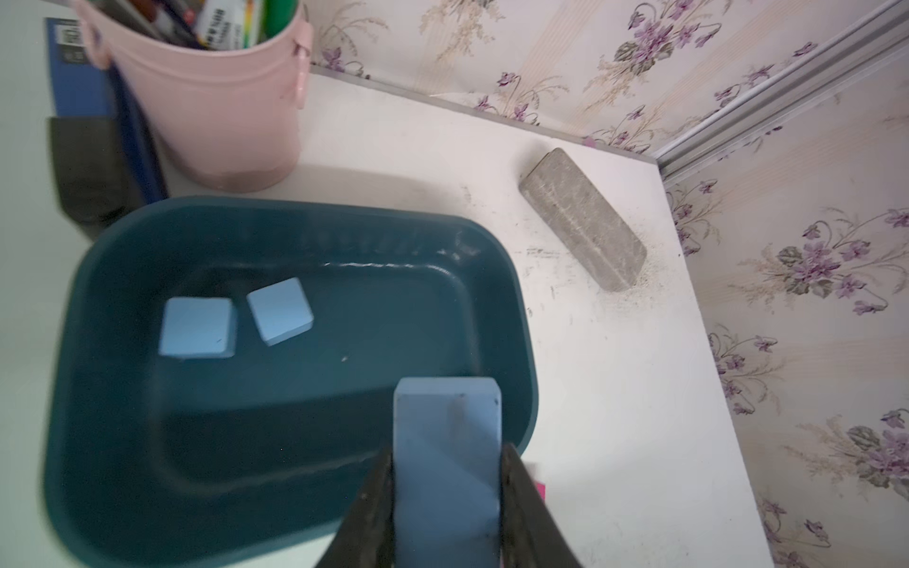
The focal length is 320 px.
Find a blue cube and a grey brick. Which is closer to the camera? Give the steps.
Blue cube: at (196, 327), depth ≈ 18.1 cm
Grey brick: at (582, 218), depth ≈ 34.2 cm
Depths: 18.1 < 34.2
Closer: blue cube
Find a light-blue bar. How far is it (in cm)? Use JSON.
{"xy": [444, 417], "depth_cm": 8.0}
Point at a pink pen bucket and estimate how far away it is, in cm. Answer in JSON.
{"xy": [220, 108], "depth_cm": 17.3}
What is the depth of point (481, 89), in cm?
37.9
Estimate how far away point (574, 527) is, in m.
0.279
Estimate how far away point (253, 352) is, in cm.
21.4
